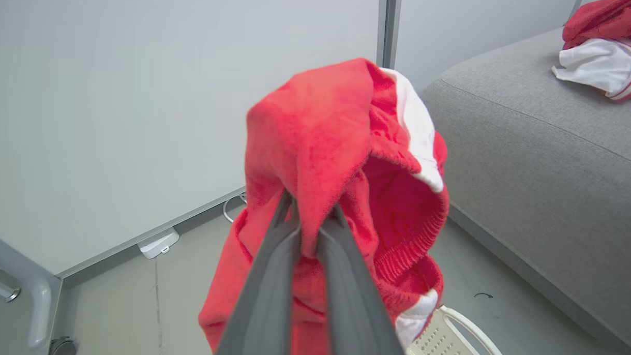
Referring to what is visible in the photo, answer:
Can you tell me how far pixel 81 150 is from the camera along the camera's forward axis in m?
0.461

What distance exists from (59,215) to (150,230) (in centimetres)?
18.3

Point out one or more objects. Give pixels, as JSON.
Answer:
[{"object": "clothing", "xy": [315, 136]}]

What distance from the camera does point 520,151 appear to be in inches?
14.52

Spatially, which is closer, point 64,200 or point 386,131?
point 386,131

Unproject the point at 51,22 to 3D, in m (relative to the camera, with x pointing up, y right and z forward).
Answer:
(0.233, -0.397, 0.346)

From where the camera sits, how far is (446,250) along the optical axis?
584 mm

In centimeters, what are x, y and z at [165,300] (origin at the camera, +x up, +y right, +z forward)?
(-28.4, -34.5, 57.6)

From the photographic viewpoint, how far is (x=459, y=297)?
50.9 centimetres

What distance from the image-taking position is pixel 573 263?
34.6 cm

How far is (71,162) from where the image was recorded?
0.463m

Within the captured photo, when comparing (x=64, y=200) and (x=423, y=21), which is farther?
(x=423, y=21)

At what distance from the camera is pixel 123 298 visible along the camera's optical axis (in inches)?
23.25

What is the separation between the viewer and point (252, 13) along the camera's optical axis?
48.1 centimetres

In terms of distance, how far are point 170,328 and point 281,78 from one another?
0.602 metres

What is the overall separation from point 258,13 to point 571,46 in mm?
548

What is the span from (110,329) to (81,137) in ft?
1.377

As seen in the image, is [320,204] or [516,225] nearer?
[320,204]
